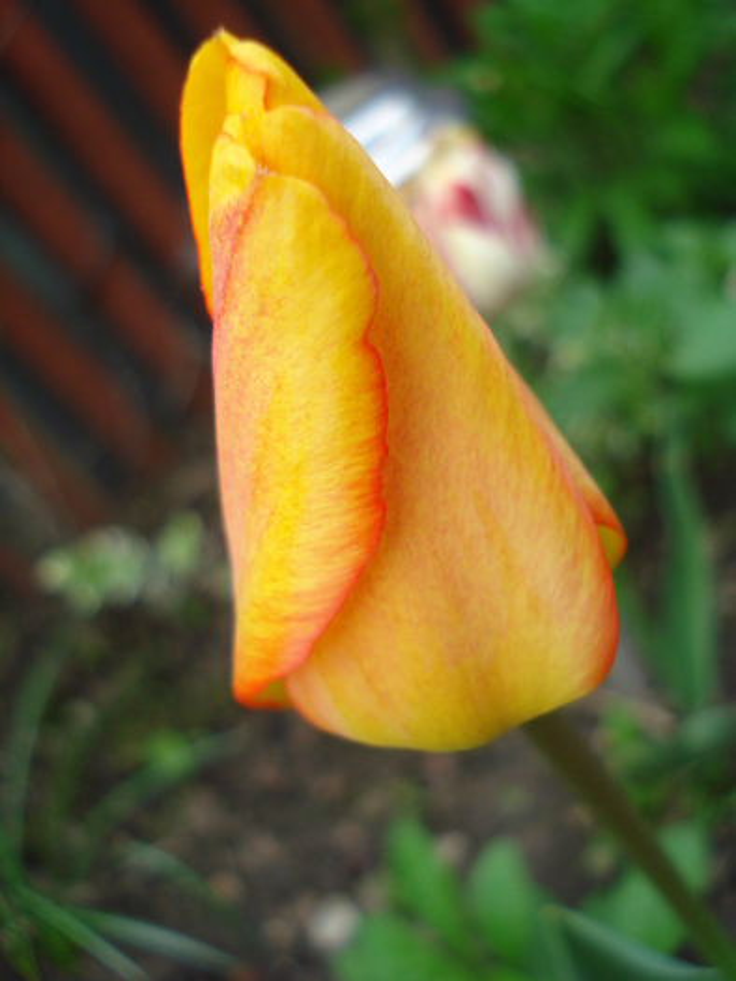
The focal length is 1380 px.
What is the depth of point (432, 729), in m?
0.131
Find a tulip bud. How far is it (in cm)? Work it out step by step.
Position in the image: (378, 441)
Opposite edges: (221, 32), (484, 739)
Size in the image = √((484 - 221)² + (739 - 32)²) = 754 px
Real size ≈ 6.8 cm
Depth = focal length × real size / size in the image = 1380 × 6.8 / 754 = 12.4 cm
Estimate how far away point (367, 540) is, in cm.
12.3
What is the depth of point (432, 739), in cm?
13.2
